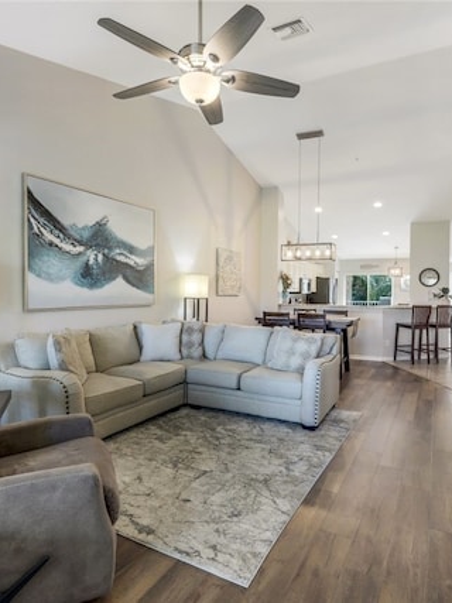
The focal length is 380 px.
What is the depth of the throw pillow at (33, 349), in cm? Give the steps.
Opposite edges: (31, 333), (31, 369)
Physical size ~ 30.0 cm
Size in pixels = 369 - 333 = 36 px
Depth = focal length * physical size / size in pixels = 380 * 30.0 / 36 = 316.7 cm
